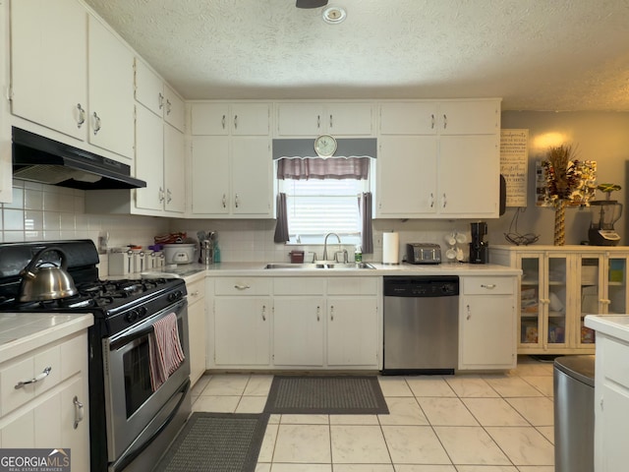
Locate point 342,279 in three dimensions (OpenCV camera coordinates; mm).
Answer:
(238, 372, 2711)

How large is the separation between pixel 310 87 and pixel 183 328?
2.19 m

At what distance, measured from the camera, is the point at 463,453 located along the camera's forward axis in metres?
1.81

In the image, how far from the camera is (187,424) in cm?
208

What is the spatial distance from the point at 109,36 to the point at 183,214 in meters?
1.47

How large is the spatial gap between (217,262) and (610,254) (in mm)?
3736

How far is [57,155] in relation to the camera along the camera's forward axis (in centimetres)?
138

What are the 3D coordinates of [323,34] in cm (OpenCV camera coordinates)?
(6, -128, 203)

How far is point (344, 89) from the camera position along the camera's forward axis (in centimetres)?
282

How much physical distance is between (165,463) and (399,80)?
10.1 feet

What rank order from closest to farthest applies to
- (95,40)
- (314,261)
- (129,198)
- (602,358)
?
1. (602,358)
2. (95,40)
3. (129,198)
4. (314,261)

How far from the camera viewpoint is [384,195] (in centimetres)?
304

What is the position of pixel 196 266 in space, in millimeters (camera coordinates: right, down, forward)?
(-1085, 284, 2920)

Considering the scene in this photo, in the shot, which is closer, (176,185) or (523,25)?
(523,25)

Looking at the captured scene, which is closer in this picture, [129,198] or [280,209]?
[129,198]

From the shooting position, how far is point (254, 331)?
273 centimetres

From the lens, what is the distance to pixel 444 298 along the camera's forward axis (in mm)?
2703

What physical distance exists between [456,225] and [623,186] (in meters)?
1.80

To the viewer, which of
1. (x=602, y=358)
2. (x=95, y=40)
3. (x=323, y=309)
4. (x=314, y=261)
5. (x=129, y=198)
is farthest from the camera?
(x=314, y=261)

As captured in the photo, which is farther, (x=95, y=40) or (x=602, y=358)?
(x=95, y=40)

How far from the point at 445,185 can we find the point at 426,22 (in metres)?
1.48

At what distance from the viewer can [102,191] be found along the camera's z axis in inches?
86.0

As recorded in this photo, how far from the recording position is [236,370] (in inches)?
109
